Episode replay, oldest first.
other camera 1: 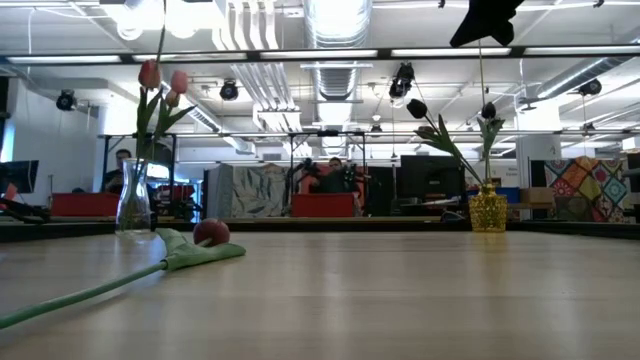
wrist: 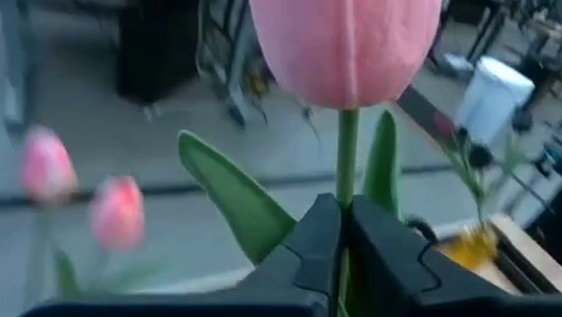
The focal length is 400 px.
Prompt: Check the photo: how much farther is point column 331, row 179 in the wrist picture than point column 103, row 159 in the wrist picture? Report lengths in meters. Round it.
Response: 0.4 meters

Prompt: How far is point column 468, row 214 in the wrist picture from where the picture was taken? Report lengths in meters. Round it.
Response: 2.4 meters

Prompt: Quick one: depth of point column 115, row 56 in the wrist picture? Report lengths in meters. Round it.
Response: 2.7 meters

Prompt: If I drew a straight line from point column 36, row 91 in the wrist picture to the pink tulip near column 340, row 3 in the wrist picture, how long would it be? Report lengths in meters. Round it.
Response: 2.5 meters

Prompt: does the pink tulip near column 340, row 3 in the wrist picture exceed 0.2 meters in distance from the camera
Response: no

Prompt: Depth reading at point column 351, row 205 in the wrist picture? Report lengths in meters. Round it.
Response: 0.1 meters

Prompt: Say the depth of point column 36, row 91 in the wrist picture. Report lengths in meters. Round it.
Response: 2.2 meters

